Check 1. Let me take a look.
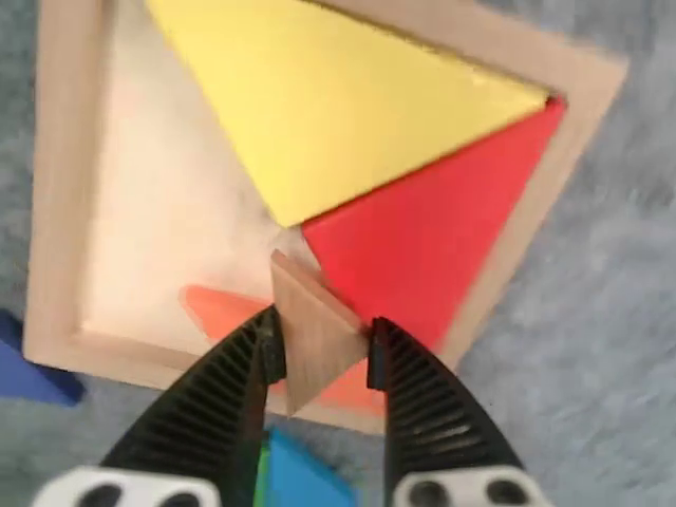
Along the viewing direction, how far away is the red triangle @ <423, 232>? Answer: about 13.0 centimetres
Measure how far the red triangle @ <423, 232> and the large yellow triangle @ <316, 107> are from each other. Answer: about 4.4 centimetres
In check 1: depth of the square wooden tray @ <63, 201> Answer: about 12.1 centimetres
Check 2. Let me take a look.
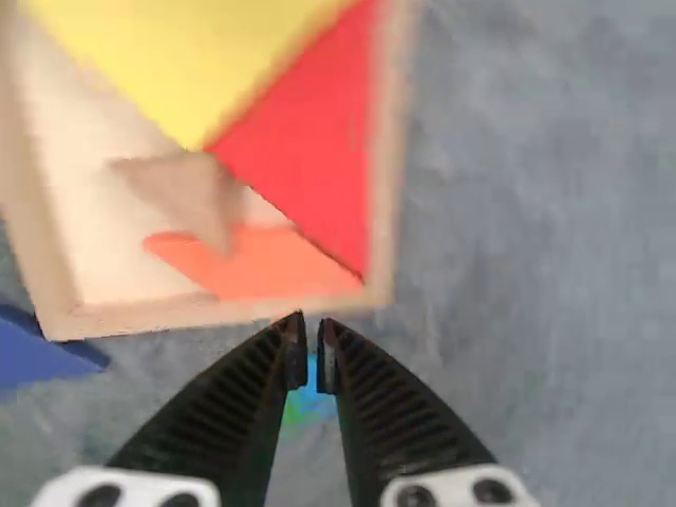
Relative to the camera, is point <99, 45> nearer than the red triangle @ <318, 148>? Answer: yep
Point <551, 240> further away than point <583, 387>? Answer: nope
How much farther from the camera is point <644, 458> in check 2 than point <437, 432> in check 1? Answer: 19.3 centimetres
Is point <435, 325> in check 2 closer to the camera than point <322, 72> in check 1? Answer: nope
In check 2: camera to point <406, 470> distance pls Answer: about 7.9 centimetres
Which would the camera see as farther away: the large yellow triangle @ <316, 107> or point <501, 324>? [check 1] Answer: point <501, 324>
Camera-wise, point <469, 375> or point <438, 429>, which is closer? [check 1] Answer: point <438, 429>
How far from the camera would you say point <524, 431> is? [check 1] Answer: about 19.5 centimetres
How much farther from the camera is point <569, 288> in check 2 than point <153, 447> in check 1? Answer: 13.3 centimetres
